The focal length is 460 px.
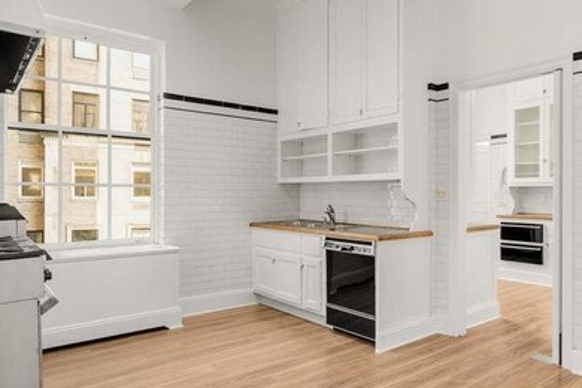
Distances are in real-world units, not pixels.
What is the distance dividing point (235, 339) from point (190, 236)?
4.21 feet

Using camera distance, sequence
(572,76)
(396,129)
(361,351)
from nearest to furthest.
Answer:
1. (572,76)
2. (361,351)
3. (396,129)

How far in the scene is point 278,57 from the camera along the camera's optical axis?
17.7 ft

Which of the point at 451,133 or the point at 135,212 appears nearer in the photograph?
the point at 451,133

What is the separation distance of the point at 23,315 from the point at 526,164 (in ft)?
18.9

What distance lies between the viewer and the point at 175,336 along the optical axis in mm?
4208

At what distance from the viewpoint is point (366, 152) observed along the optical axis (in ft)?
14.9

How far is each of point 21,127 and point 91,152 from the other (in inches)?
21.7

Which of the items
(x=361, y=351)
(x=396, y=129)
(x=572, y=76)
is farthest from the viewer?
(x=396, y=129)

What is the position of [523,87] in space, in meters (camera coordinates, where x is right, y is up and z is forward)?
(3.21, 1.48, 5.94)

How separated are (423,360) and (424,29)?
272cm

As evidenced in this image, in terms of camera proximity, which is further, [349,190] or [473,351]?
[349,190]

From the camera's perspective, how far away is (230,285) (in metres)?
5.09

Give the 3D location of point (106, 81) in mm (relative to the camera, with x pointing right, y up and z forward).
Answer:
(-1680, 1058, 4642)

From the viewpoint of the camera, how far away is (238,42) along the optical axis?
203 inches

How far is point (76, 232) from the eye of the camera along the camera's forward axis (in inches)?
176

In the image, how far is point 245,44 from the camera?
5208mm

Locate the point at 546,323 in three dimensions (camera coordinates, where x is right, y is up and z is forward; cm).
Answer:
(238, -121, 399)

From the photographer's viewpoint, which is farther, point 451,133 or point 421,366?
point 451,133

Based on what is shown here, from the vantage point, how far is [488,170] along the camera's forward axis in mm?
5449

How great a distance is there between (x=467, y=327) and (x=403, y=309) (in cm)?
78

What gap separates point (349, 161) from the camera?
475cm

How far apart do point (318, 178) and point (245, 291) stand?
1509 mm
